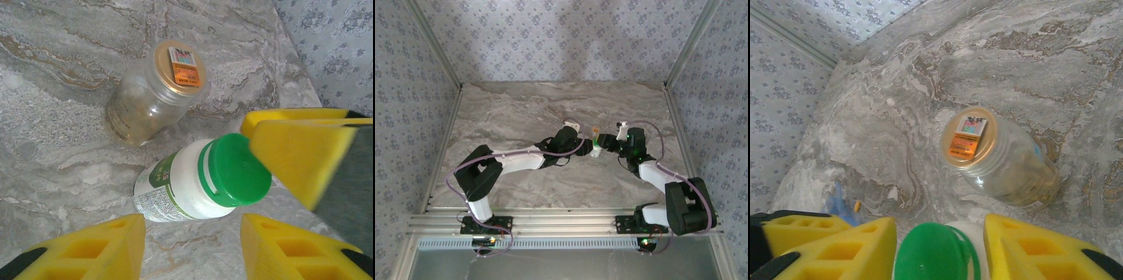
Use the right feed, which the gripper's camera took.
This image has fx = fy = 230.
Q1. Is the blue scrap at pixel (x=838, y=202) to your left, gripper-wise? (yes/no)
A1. yes

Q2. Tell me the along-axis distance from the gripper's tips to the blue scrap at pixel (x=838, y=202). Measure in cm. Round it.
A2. around 20 centimetres

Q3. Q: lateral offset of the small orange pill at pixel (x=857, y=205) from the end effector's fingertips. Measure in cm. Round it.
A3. left 12 centimetres

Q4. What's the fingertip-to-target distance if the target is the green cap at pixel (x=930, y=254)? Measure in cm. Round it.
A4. around 2 centimetres

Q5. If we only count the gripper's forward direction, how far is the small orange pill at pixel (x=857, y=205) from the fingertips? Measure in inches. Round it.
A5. around 8 inches

